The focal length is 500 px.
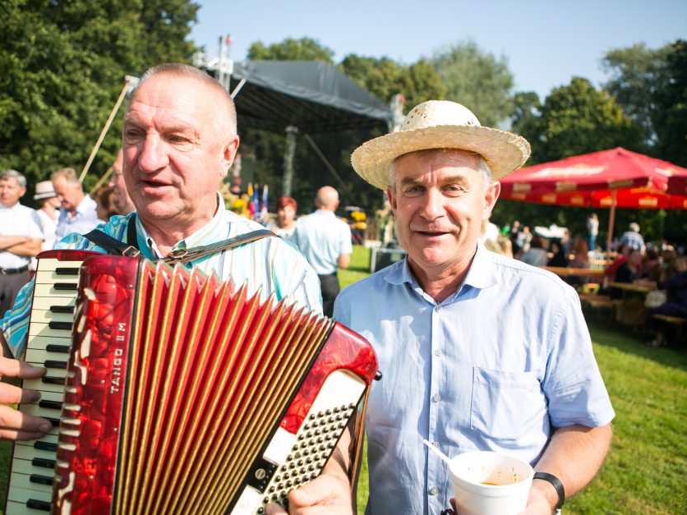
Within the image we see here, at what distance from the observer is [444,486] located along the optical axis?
65.1 inches

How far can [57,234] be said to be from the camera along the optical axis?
5.64m

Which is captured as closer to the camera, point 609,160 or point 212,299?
point 212,299

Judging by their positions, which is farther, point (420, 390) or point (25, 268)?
point (25, 268)

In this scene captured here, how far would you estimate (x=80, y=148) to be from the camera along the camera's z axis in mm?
22115

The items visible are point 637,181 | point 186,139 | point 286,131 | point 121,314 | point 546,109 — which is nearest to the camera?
point 121,314

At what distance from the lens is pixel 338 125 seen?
23155 millimetres

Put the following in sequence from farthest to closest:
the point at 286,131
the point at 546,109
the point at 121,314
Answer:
1. the point at 546,109
2. the point at 286,131
3. the point at 121,314

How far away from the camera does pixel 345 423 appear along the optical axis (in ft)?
4.55

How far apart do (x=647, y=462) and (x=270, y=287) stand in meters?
4.14

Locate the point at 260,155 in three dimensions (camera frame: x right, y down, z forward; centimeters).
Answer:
(-644, -794, 3931)

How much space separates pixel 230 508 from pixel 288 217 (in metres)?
6.45

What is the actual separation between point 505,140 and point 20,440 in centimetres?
173

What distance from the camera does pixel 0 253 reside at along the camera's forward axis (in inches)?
201

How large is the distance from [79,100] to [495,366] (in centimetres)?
2429

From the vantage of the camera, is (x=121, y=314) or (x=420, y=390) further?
(x=420, y=390)

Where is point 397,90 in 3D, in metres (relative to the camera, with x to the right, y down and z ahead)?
(4.14, -12.84, 38.86)

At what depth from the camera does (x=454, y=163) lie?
1743mm

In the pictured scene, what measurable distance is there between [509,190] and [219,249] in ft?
33.6

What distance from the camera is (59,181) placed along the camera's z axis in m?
5.01

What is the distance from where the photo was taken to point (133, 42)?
24.4 metres

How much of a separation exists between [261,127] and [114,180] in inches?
890

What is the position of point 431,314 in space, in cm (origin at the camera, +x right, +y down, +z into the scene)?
(31, 21, 180)
